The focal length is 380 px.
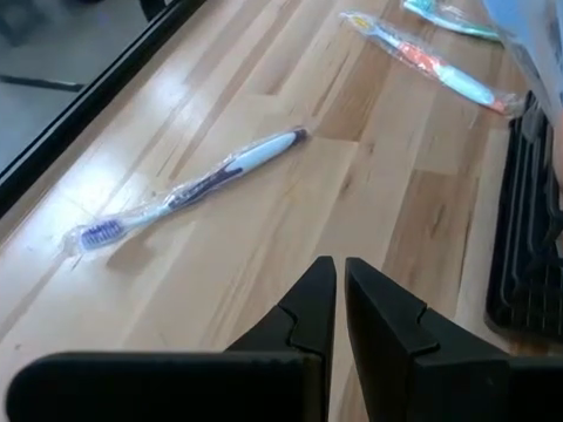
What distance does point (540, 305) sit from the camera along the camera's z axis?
0.163 meters

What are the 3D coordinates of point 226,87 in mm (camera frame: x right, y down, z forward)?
(-53, -122, 379)

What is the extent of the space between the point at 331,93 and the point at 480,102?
0.401 feet

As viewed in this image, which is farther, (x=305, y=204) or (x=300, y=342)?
(x=305, y=204)

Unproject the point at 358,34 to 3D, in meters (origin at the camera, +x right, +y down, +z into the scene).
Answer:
(0.078, -0.179, 0.381)

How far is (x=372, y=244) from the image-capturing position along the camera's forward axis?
0.772ft

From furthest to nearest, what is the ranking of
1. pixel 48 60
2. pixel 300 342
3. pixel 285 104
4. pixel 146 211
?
pixel 48 60, pixel 285 104, pixel 146 211, pixel 300 342

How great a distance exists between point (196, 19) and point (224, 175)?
11.69 inches

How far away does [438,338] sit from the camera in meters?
0.060

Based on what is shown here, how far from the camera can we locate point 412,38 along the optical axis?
35.1cm

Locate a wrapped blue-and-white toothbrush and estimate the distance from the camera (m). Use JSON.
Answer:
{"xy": [190, 192], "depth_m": 0.293}

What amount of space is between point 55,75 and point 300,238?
2708mm

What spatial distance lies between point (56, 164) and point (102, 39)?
2650 millimetres

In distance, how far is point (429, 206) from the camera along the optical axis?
241 mm

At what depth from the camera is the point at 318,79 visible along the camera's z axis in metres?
0.352

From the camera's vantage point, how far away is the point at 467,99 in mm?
290

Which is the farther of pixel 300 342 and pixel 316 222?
pixel 316 222

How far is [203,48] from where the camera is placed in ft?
1.433
